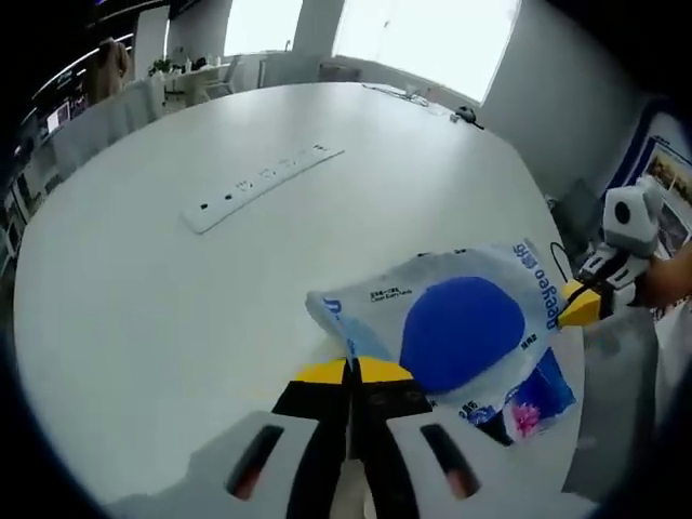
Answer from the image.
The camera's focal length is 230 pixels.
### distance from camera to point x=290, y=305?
0.185 m.

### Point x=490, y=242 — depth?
0.313 m.

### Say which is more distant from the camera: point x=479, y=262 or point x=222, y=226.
Point x=222, y=226.

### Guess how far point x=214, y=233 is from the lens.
0.213 m.

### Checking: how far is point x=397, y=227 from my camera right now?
0.279 m.

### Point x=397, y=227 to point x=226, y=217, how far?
0.206 m.

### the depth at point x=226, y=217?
0.229 m.

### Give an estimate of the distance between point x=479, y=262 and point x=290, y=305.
0.161 m.

